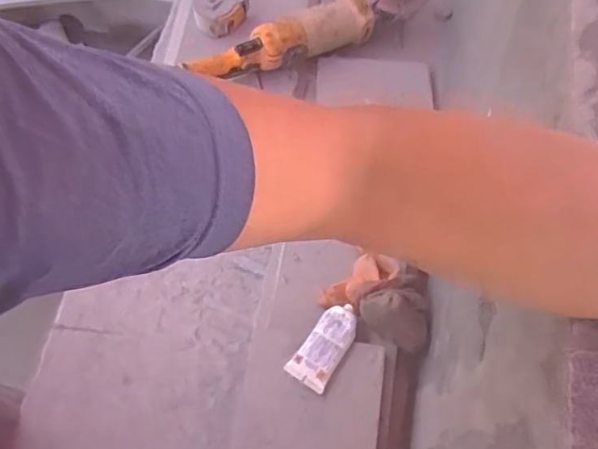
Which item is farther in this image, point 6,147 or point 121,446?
point 121,446

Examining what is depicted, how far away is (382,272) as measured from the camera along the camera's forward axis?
63.5cm

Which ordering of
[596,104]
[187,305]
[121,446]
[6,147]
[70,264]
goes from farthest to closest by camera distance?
1. [187,305]
2. [121,446]
3. [596,104]
4. [70,264]
5. [6,147]

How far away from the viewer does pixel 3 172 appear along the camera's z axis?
0.163m

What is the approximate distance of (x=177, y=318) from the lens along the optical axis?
2.340 feet

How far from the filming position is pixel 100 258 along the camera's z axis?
0.196 meters

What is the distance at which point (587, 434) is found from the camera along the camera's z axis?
254mm

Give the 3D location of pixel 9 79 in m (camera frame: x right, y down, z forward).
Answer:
(-0.085, -0.043, 0.166)

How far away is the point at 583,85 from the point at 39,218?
308 mm

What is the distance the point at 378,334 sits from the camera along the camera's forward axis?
61.6cm

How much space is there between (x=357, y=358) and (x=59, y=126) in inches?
18.50

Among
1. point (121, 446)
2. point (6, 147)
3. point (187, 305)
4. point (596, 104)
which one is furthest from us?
point (187, 305)

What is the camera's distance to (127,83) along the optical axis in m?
0.195

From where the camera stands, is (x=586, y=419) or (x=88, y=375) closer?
(x=586, y=419)

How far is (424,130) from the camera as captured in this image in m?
0.264

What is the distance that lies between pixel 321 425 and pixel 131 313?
29.1 cm

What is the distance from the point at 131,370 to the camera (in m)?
0.684

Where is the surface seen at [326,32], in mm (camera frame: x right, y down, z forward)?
(39, -272, 812)

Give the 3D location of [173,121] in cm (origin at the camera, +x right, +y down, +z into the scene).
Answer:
(-4.3, -3.6, 19.6)

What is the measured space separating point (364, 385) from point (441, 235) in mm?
355

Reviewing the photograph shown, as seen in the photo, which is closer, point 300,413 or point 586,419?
point 586,419

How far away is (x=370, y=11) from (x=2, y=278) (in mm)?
740

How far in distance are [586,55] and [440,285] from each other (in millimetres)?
302
